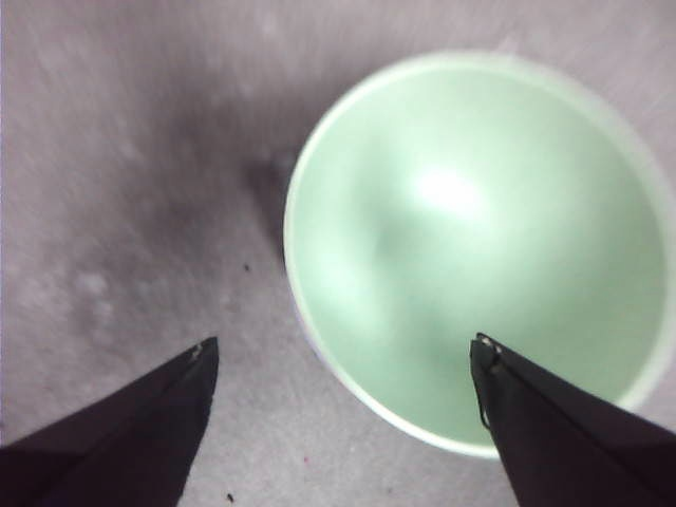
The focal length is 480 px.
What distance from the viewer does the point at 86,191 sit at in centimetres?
27.3

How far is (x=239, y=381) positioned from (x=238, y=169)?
0.122 meters

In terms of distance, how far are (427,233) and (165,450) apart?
0.206m

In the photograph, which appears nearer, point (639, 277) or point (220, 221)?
point (639, 277)

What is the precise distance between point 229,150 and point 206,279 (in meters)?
0.079

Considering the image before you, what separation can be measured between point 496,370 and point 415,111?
0.146m

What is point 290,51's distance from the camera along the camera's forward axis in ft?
0.997

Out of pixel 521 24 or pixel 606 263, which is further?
pixel 521 24

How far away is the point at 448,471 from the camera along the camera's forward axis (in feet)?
0.888

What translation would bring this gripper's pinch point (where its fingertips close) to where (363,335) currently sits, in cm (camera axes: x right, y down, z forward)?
(0.9, 1.2, 9.7)

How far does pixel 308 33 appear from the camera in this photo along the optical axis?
0.308 m

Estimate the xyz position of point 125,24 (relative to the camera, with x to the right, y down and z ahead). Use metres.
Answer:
(-0.135, -0.140, 0.295)

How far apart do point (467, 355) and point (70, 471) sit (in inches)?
8.15

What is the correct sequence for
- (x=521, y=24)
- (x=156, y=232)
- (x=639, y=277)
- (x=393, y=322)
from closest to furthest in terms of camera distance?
1. (x=639, y=277)
2. (x=393, y=322)
3. (x=156, y=232)
4. (x=521, y=24)

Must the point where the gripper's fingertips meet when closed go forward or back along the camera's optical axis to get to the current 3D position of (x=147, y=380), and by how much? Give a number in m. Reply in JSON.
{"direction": "back", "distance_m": 0.030}

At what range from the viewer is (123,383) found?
0.256 metres

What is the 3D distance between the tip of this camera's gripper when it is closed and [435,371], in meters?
0.112

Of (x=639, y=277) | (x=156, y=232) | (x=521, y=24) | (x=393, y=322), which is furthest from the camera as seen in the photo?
(x=521, y=24)

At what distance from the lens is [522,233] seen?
255 mm

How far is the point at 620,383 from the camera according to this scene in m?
0.181

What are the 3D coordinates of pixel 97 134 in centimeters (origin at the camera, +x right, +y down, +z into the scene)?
(-14.4, -6.9, 28.0)

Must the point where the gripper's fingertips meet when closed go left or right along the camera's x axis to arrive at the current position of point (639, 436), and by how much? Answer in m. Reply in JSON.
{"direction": "right", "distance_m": 0.048}

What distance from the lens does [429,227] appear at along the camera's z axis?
0.918ft

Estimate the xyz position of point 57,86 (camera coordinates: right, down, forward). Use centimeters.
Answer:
(-16.9, -9.9, 28.3)

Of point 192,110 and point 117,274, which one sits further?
point 192,110

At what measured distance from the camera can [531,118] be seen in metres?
0.214

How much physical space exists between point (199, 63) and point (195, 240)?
111mm
